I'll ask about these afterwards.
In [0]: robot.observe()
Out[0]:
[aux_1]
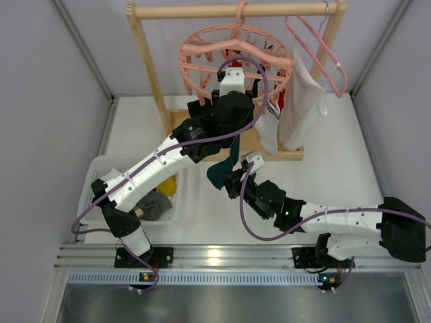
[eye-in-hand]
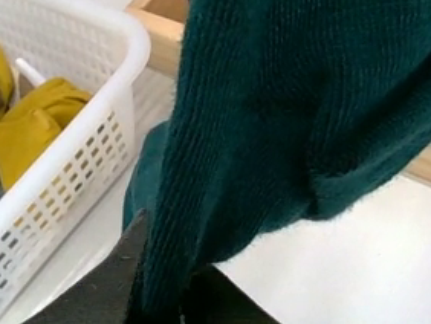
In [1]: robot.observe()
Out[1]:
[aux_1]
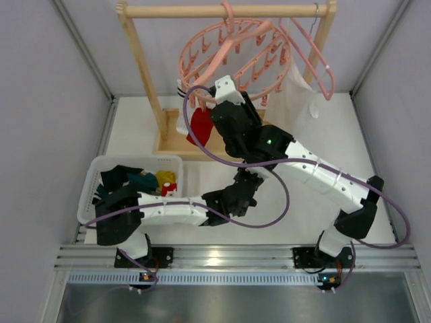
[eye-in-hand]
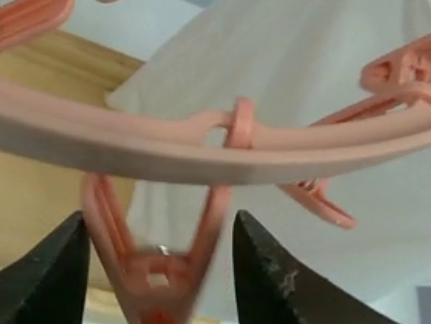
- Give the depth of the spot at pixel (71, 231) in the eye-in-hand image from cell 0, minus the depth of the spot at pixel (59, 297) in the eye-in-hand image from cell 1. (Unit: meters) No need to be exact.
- 0.31 m
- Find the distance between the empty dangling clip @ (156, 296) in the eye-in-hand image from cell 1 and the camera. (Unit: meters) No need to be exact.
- 0.13 m
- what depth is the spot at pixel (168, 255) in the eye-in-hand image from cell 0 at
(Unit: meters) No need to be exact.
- 0.09 m
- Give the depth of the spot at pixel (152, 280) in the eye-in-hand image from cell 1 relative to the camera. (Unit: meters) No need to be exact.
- 0.13 m
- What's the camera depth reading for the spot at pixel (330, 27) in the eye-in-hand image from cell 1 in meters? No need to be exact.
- 0.36 m
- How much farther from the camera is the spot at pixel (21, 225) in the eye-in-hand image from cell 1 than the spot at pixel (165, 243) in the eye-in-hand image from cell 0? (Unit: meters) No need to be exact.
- 0.41 m
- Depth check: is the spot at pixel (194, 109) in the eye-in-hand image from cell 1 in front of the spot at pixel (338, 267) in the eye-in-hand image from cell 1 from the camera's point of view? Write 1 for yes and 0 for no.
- 0
